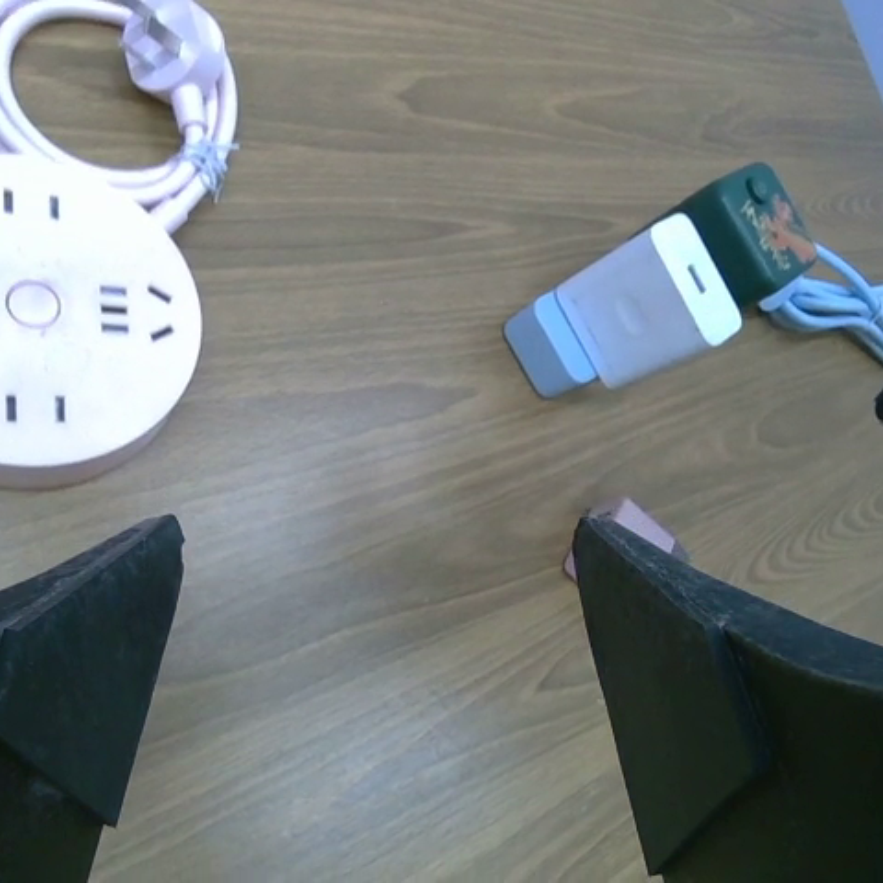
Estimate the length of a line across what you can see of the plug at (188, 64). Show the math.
True span ≈ 3.5 cm
Edges: (127, 64), (225, 64)
Apparent span = 225 − 127 = 98 px
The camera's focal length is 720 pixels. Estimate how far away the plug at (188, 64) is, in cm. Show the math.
Depth = focal length × true span / apparent span = 720 × 3.5 / 98 = 25.7 cm
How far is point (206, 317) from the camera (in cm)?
26.9
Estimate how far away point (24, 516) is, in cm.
22.2
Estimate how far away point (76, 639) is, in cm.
10.3
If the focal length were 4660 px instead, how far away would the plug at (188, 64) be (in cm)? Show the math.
Depth = focal length × true span / apparent span = 4660 × 3.5 / 98 = 166.4 cm
